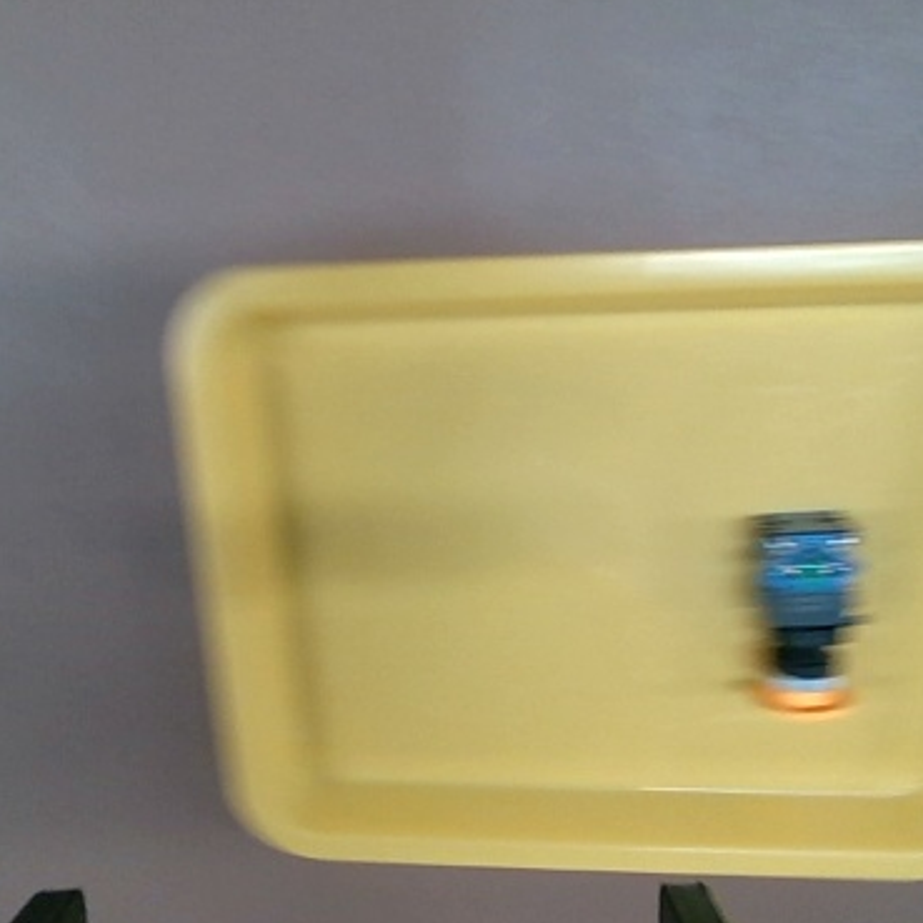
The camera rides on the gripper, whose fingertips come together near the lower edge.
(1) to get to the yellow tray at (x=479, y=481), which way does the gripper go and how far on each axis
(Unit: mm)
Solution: right 30; up 60; forward 248
